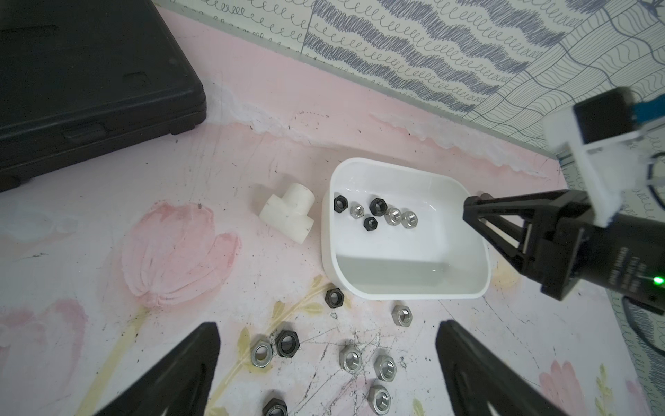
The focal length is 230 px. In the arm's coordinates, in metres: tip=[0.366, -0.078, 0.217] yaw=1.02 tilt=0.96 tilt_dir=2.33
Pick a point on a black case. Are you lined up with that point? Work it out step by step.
Black case: at (100, 84)
Spot straight below the gripper: (269, 327)
Error right in the picture ≈ -0.193 m
Error up in the picture ≈ 0.203 m
Picture right, in the arm's axes = (cos(yaw), sin(yaw)) = (cos(1.02), sin(1.02)) = (0.523, 0.852)
Picture up, in the arm's axes = (-sin(yaw), cos(yaw)) = (-0.852, 0.523)
Move = error right × picture right + error up × picture up = -0.193 × (0.523, 0.852) + 0.203 × (-0.852, 0.523) = (-0.274, -0.058) m
Target = tip + move = (0.366, -0.078) + (-0.274, -0.058) = (0.092, -0.136) m
Distance to move = √((-0.274)² + (-0.058)²) = 0.280 m
Lined up (within 0.02 m)? 0.280 ≥ 0.02, so no
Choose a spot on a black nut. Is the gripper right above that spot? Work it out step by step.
Black nut: at (287, 343)
Spot straight below the gripper: (269, 327)
Error right in the picture ≈ 0.021 m
Error up in the picture ≈ -0.014 m
Picture right, in the arm's axes = (cos(yaw), sin(yaw)) = (cos(1.02), sin(1.02)) = (0.523, 0.852)
Picture up, in the arm's axes = (-sin(yaw), cos(yaw)) = (-0.852, 0.523)
Move = error right × picture right + error up × picture up = 0.021 × (0.523, 0.852) + (-0.014) × (-0.852, 0.523) = (0.023, 0.011) m
Target = tip + move = (0.366, -0.078) + (0.023, 0.011) = (0.389, -0.067) m
Distance to move = √(0.023² + 0.011²) = 0.025 m
Lined up (within 0.02 m)? 0.025 ≥ 0.02, so no
